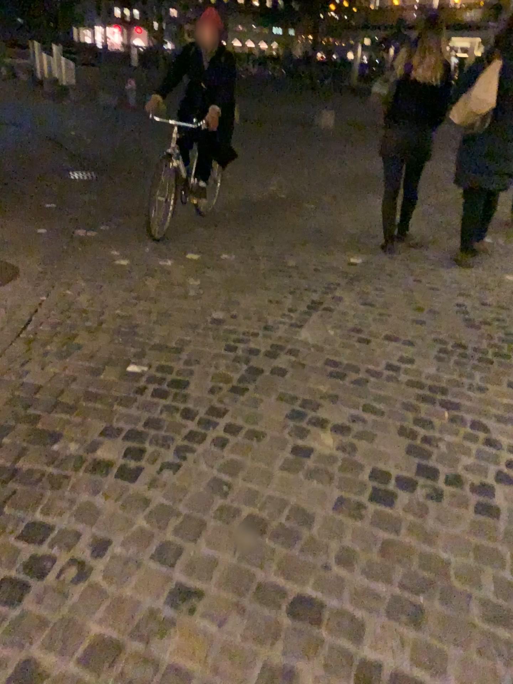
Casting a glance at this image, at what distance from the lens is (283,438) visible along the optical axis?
2168mm

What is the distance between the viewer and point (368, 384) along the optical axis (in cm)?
260

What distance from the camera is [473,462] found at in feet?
6.86

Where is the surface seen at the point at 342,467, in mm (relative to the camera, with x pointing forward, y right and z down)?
(2020, 309, 475)

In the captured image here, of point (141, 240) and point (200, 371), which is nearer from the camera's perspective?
point (200, 371)

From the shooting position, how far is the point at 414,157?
4379mm

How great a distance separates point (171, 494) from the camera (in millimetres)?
1842

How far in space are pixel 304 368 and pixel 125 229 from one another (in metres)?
2.80

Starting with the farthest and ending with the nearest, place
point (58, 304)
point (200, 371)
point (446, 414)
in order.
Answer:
point (58, 304), point (200, 371), point (446, 414)

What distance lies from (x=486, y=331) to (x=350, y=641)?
7.47 ft

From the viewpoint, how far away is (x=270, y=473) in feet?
6.46

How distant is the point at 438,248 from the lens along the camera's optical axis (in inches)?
187

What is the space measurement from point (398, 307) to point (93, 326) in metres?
1.82

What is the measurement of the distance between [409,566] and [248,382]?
1139mm

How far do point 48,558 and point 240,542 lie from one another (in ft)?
1.77

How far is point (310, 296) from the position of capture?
142 inches

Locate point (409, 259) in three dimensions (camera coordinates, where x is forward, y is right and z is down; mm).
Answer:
(4488, 1215, -597)

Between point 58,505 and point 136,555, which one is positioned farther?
point 58,505

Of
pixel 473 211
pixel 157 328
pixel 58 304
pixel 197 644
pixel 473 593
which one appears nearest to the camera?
pixel 197 644

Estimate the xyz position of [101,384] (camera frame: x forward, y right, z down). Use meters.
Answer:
(2.45, -0.66, 0.22)

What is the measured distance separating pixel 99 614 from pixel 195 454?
703 mm

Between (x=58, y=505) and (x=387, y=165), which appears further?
(x=387, y=165)

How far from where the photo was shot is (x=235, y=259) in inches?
168
